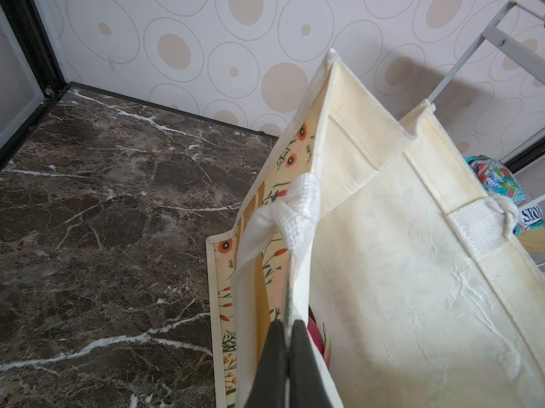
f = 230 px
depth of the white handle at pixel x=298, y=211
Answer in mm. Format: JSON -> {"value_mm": 93}
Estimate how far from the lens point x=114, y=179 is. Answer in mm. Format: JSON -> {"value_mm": 372}
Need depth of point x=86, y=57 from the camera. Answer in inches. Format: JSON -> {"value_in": 17.6}
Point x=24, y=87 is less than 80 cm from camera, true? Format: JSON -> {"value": true}
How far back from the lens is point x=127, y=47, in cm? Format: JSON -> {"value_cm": 43.7}
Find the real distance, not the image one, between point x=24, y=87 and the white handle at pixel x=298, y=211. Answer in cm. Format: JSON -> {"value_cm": 59.4}
